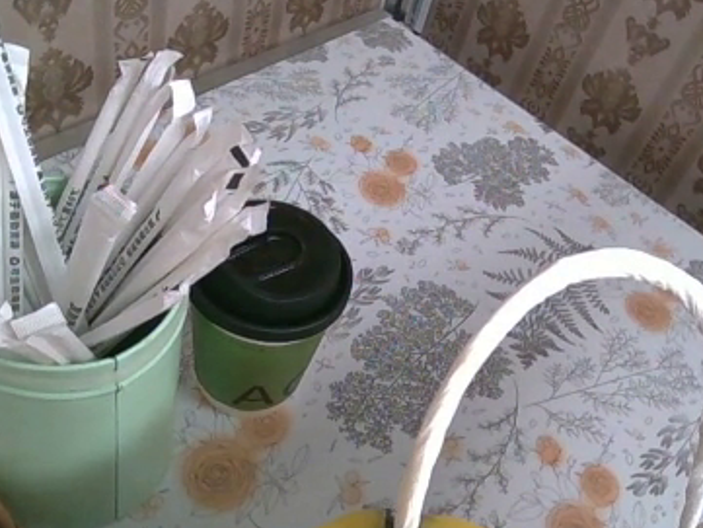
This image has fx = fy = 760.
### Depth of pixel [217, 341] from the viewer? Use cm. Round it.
40

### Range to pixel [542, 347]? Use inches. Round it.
22

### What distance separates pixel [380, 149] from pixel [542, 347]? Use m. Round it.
0.23

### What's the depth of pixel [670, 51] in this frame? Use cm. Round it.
70

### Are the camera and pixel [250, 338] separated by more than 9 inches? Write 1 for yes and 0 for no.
1

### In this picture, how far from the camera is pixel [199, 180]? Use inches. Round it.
12

